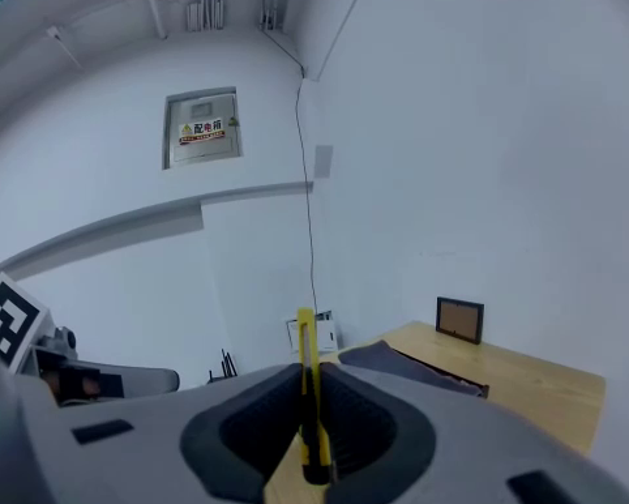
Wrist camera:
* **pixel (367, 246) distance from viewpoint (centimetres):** 89.1
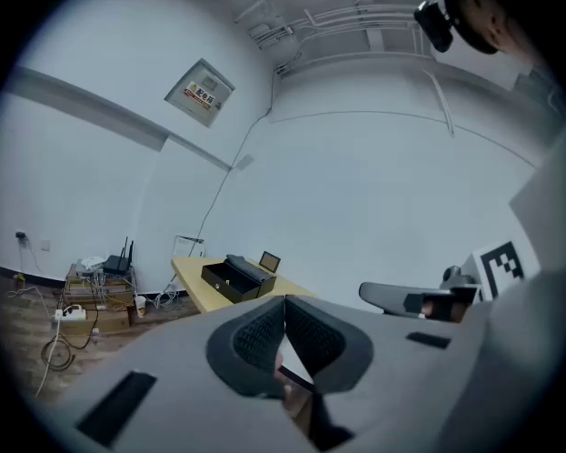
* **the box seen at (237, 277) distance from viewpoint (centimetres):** 59.9
